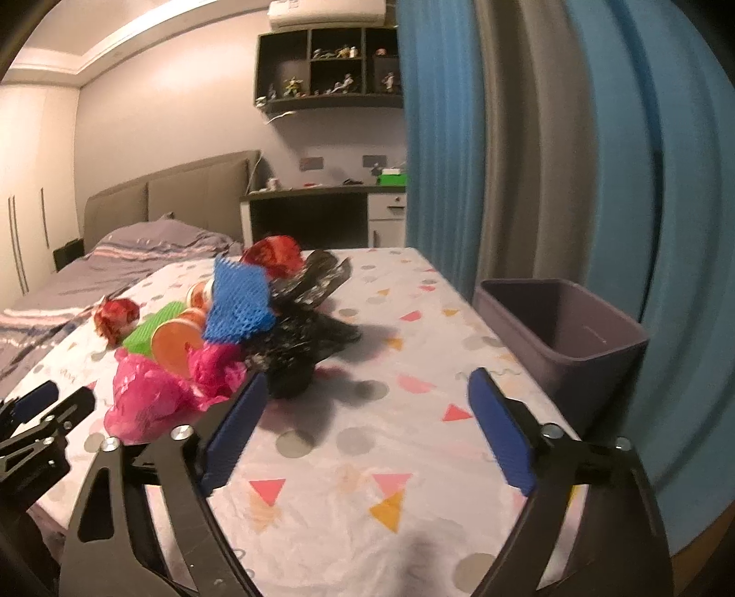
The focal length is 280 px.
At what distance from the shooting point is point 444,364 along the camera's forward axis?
1.006 ft

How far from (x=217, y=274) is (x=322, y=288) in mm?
134

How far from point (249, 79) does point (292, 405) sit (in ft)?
7.68

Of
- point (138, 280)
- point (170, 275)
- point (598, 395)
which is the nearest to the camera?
point (598, 395)

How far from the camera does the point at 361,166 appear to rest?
6.388ft

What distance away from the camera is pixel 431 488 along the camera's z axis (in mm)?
168

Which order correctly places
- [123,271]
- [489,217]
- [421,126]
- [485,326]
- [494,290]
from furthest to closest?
[123,271] → [421,126] → [489,217] → [494,290] → [485,326]

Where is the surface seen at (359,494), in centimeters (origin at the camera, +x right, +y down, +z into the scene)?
(-0.5, 13.6, 16.7)

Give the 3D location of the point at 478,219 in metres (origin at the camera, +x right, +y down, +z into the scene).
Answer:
(0.287, -0.206, 0.663)

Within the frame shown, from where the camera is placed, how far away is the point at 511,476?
64 mm

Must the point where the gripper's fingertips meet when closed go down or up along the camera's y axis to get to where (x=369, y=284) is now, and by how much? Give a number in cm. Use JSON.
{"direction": "up", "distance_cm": 6.9}

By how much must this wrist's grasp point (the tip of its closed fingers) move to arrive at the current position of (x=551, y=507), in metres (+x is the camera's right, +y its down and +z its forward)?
(0.041, 0.011, -0.088)

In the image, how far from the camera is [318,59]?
52.63 inches

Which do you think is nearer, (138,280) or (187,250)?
(138,280)

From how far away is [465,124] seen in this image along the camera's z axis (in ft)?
2.04

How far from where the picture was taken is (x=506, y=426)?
7.5 centimetres

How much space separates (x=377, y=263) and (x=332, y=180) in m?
1.55

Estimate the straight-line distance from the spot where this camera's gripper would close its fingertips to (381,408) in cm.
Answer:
13.7

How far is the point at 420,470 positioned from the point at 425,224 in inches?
43.49

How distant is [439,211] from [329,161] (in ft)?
4.22

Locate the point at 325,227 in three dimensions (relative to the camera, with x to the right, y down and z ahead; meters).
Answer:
(-0.249, -0.456, 1.708)

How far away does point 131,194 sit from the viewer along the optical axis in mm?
1595

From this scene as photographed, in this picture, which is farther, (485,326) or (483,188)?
(483,188)

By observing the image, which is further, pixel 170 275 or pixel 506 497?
pixel 170 275

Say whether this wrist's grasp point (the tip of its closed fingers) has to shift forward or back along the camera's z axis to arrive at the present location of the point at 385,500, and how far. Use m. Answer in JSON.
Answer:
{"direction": "forward", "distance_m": 0.033}

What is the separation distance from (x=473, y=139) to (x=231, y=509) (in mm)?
799

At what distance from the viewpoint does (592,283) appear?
1.291 feet
